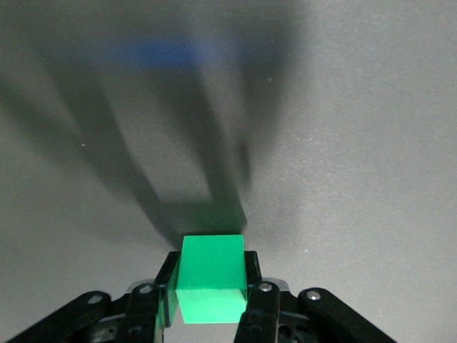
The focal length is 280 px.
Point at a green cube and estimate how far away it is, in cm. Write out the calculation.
Location: (211, 276)
Endpoints: (211, 236), (211, 323)
Size in the image = 323 - 236 = 87 px
True size: about 4.5 cm
Distance from the camera = focal length * true size / size in the image = 280 * 4.5 / 87 = 14.5 cm
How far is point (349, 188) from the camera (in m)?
0.14
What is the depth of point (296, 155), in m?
0.13
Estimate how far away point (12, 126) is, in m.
0.12
